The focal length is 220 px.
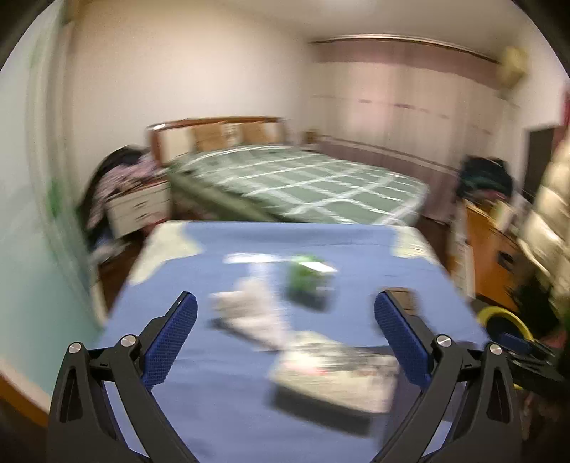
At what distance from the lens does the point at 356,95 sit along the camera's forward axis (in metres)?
2.689

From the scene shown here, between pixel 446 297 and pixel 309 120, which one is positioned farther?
pixel 309 120

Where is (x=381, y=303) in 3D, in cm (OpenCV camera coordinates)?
(5.0, 3.4, 9.8)

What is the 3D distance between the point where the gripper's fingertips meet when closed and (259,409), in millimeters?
154

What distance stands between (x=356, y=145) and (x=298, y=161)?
1.341 meters

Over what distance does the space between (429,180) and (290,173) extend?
2.029 meters

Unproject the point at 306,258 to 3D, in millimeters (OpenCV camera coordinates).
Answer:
(36, 36, 330)

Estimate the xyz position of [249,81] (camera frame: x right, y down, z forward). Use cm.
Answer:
(-43.7, -204.7, 237.5)

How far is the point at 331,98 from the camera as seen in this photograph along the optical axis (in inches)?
116.88

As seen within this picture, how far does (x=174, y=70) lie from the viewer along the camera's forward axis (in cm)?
165.2

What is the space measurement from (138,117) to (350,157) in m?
2.913

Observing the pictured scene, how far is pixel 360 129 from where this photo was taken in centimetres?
287.2

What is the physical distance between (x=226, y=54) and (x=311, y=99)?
1.698 meters

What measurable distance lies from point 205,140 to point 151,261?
2107 millimetres

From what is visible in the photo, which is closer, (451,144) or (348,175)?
(348,175)

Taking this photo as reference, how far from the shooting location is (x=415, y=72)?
6.417ft

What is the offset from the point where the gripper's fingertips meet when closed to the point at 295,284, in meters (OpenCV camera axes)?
(0.020, 0.040, 0.195)

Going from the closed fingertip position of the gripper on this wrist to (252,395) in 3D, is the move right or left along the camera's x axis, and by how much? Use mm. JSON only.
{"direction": "left", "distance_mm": 33}

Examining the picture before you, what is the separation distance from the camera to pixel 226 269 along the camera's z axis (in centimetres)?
37.4

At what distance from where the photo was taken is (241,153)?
2.175 meters

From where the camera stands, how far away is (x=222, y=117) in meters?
2.323

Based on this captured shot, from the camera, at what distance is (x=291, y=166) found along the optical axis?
1.986m

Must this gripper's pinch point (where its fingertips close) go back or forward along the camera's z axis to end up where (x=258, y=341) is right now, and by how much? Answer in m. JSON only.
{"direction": "forward", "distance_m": 0.121}

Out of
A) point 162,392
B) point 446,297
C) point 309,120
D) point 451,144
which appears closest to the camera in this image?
point 162,392

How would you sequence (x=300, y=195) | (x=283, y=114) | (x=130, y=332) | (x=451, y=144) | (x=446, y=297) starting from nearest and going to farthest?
(x=130, y=332) → (x=446, y=297) → (x=300, y=195) → (x=451, y=144) → (x=283, y=114)

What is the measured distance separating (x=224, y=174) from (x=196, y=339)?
5.064 ft

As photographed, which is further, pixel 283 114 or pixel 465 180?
pixel 283 114
